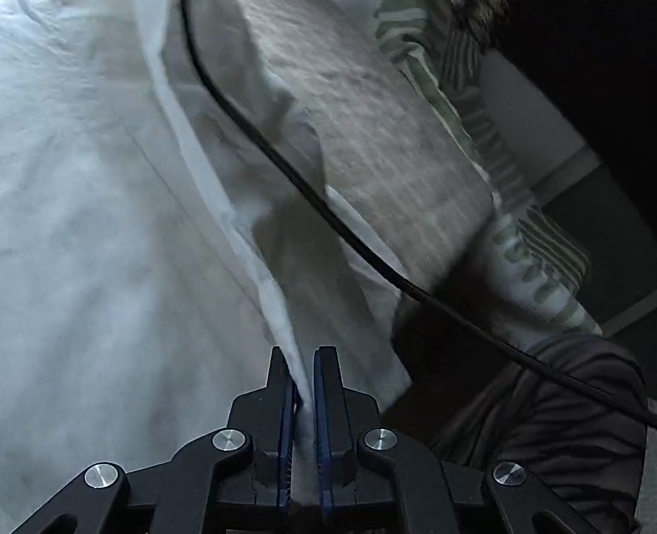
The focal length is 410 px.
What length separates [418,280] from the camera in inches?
9.77

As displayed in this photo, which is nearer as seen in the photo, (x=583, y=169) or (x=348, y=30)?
(x=348, y=30)

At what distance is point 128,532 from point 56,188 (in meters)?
0.100

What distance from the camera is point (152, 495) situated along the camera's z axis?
6.3cm

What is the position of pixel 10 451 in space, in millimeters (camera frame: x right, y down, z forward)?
(-69, 43, 64)

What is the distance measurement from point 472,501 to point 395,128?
37.3 centimetres

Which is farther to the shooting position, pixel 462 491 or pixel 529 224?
pixel 529 224

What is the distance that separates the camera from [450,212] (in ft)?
1.206

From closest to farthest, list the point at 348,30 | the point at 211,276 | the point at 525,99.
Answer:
1. the point at 211,276
2. the point at 348,30
3. the point at 525,99

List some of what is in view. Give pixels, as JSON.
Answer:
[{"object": "cable", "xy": [278, 161]}]

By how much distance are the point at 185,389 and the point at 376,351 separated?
0.262ft

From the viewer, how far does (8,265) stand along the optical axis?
0.271 ft

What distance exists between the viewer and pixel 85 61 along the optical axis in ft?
0.459

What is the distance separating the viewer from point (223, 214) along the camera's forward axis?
0.136 metres

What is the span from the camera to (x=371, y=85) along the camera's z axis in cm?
43.0

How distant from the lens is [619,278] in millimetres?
1248

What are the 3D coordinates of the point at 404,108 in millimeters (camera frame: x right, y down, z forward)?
(93, -188, 465)

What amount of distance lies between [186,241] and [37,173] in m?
0.056
